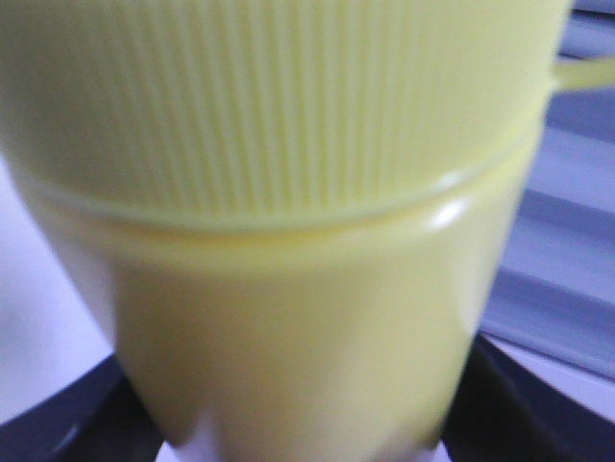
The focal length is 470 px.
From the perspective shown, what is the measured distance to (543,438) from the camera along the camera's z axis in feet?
0.209

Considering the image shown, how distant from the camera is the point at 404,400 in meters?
0.071

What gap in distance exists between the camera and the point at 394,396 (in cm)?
7.0

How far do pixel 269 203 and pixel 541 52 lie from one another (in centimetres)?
5.6

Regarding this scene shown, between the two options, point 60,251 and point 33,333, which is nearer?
point 60,251

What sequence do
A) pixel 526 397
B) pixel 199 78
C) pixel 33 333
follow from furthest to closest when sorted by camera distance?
pixel 33 333
pixel 526 397
pixel 199 78

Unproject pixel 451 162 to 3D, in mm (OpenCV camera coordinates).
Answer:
(19, -8, 63)

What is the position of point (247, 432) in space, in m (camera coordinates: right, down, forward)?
(-0.008, 0.030, 0.067)

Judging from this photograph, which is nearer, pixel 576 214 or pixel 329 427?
pixel 329 427

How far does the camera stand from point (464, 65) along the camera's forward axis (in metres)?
0.055

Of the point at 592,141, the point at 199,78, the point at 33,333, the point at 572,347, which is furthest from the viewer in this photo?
the point at 572,347

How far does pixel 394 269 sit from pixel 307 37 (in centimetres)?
3.0

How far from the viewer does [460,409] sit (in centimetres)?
8.4

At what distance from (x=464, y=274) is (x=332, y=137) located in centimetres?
3.5

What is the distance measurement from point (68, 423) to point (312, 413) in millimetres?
33

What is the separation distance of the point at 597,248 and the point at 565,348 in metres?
0.199

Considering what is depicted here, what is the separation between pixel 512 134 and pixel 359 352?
0.147 ft

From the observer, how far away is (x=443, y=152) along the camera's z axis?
6.1 cm

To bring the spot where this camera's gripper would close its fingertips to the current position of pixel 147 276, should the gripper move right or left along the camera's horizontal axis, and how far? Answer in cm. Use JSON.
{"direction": "left", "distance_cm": 2.2}

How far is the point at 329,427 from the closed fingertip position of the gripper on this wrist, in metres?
0.050

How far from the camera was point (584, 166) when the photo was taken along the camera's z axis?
2.730 ft

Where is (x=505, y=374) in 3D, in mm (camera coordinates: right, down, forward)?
(32, 24, 75)

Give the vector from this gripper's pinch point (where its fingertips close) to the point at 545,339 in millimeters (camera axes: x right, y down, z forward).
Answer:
(461, 197, 803)

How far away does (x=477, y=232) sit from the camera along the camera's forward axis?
7.3 cm

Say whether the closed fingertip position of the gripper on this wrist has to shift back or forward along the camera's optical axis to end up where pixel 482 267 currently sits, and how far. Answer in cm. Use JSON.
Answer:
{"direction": "back", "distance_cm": 3.6}

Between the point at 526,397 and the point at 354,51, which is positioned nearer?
the point at 354,51

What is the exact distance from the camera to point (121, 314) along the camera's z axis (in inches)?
2.52
